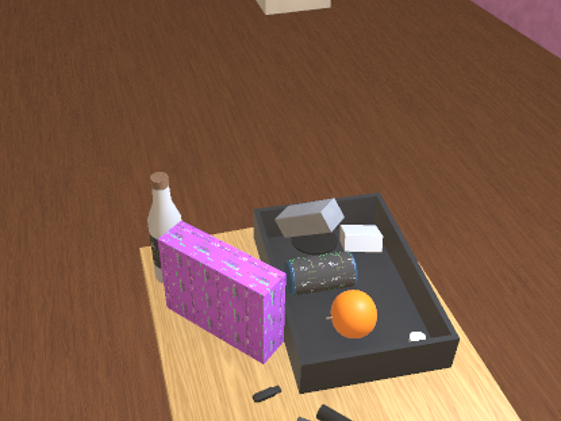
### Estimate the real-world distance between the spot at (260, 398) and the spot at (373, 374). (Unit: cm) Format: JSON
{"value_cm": 19}

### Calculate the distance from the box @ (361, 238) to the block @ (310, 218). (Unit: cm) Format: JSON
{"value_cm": 11}

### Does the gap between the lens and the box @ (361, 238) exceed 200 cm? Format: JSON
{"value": false}

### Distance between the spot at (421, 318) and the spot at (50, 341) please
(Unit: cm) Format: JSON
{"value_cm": 143}

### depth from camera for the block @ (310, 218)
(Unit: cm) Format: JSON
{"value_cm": 120}

